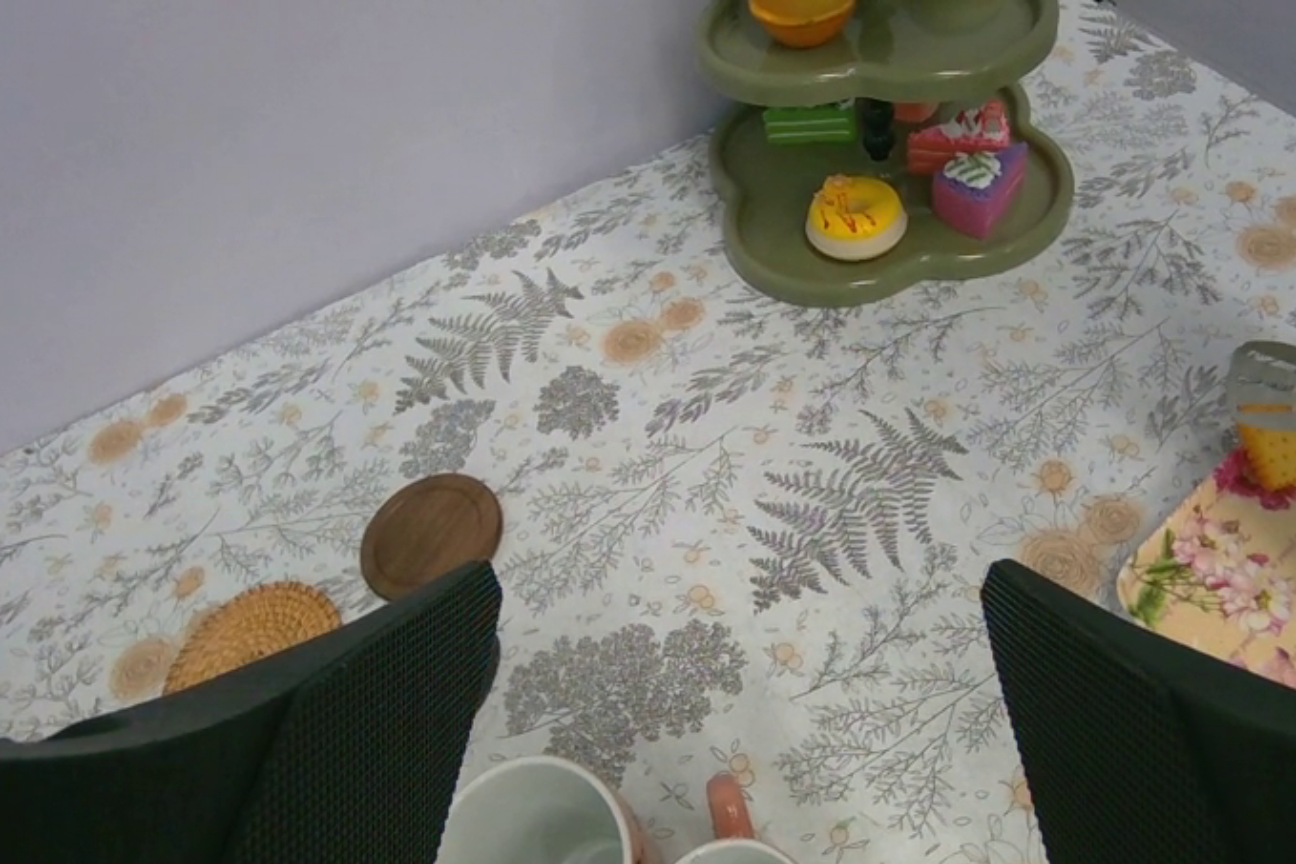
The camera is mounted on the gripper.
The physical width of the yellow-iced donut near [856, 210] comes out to 6.8 centimetres.
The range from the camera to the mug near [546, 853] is 36.2 centimetres.
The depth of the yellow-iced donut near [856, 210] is 56.3 centimetres.
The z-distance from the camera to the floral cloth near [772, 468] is 49.7 centimetres.
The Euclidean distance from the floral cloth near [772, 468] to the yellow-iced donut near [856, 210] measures 19.8 centimetres.
